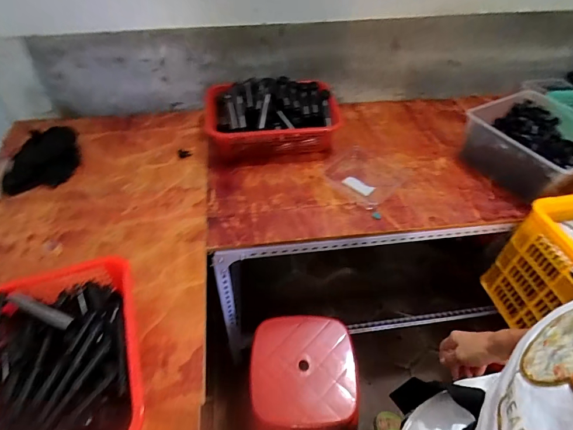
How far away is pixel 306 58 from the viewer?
1.084m

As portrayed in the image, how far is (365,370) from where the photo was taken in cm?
122.5

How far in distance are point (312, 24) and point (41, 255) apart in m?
0.925

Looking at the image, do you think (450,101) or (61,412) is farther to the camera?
(450,101)

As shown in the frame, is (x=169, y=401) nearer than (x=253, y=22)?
Yes

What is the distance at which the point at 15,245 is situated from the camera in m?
0.758

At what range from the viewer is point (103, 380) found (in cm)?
50.1

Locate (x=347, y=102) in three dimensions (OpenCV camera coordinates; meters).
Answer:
(0.220, -0.403, 1.207)

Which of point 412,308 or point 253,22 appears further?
point 412,308

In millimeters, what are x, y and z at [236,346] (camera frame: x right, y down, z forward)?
(-175, 458, 1175)

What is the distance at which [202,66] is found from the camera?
3.666 feet

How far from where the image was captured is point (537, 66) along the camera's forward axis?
1153 millimetres

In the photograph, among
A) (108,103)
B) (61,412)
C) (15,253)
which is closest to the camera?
(61,412)

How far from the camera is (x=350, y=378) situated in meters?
0.817

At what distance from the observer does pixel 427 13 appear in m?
0.997

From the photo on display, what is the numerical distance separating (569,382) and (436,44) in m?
1.137

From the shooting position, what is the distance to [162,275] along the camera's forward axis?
2.336ft

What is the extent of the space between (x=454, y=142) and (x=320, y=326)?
706 mm

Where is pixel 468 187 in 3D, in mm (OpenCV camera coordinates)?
(494, -75, 914)

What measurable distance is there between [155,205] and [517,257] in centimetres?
92.1

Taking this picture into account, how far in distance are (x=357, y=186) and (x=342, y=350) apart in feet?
1.402

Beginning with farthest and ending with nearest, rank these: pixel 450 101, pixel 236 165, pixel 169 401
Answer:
1. pixel 450 101
2. pixel 236 165
3. pixel 169 401

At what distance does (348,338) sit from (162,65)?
0.982m
